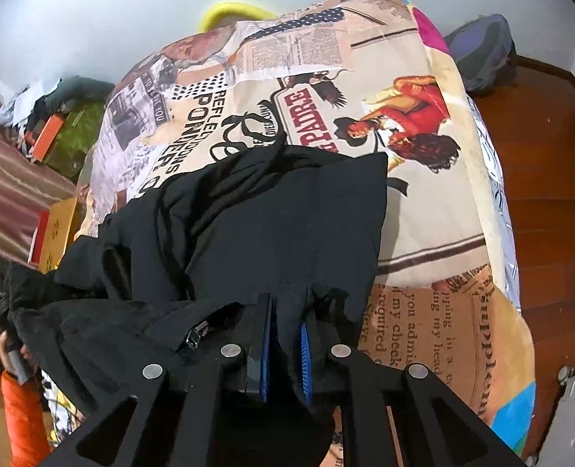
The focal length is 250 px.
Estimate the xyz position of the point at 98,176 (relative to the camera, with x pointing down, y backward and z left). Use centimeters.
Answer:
(-13.2, -43.3, 41.9)

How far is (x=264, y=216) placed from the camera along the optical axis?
17.7cm

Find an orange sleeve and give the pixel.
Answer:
(17, 411)

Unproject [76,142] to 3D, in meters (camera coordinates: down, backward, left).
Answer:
(-0.547, -1.014, 1.230)

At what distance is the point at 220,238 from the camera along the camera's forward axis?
0.606ft

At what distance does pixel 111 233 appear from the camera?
0.218 metres

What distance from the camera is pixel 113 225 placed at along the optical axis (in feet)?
0.730

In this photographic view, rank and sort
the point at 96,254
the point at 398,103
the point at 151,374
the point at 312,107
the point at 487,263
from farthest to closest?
the point at 312,107
the point at 398,103
the point at 96,254
the point at 487,263
the point at 151,374

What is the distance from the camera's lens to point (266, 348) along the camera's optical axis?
0.077 metres

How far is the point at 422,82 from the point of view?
272 mm

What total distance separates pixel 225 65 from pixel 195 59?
0.089 metres

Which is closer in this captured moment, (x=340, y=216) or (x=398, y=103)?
(x=340, y=216)

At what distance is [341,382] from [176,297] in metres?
0.152

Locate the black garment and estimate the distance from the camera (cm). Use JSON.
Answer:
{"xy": [269, 216], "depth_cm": 17.6}

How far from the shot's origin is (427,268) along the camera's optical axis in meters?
0.173

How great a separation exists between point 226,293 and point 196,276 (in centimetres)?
3.3

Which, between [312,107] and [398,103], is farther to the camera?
[312,107]

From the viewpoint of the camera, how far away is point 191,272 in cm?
18.6

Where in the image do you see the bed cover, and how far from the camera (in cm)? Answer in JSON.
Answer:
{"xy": [431, 216], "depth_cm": 20.0}

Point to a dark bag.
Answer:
(484, 53)

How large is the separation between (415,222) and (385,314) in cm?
9.0
